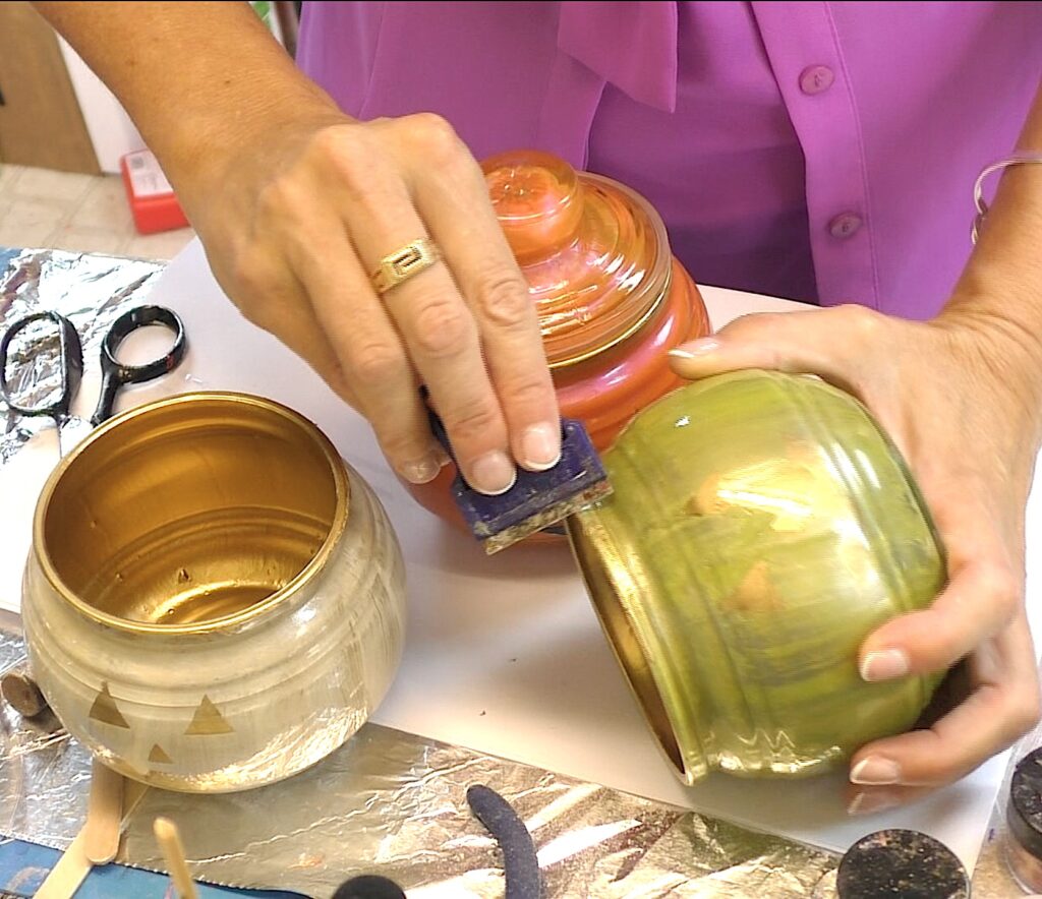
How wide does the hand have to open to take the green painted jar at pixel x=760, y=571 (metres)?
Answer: 0.116 metres
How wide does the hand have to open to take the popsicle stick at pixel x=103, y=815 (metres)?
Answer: 0.011 metres
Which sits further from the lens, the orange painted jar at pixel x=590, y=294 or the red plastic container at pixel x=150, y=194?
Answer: the red plastic container
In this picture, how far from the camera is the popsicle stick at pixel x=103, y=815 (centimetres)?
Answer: 56.3 centimetres
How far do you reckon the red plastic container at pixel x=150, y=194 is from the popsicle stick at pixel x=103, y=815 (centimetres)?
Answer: 75.1 centimetres
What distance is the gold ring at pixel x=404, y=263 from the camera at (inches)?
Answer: 20.1 inches
